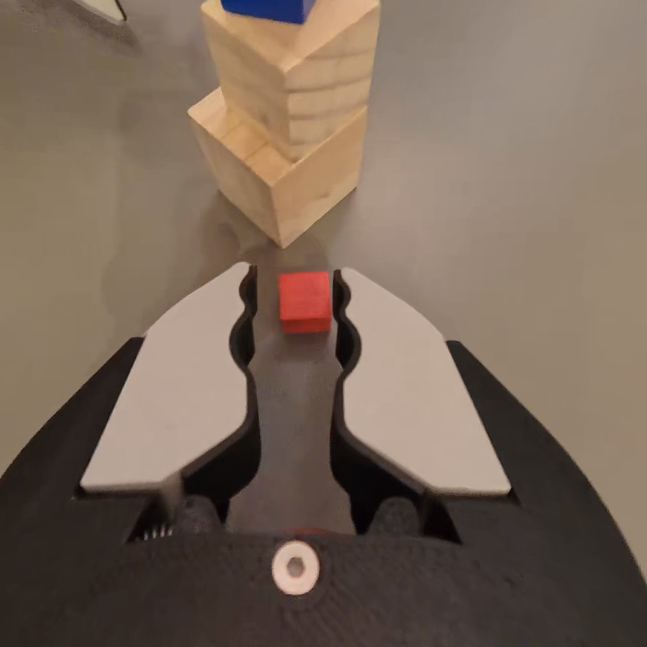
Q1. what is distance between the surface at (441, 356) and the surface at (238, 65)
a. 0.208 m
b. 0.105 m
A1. b

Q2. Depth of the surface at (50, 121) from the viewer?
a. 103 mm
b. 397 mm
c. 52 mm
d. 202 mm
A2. d

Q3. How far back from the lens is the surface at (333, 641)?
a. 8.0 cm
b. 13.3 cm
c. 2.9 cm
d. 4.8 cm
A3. d

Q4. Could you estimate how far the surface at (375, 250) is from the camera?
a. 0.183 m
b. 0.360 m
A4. a

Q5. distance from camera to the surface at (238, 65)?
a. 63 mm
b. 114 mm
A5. b

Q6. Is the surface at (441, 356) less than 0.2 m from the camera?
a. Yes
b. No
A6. a

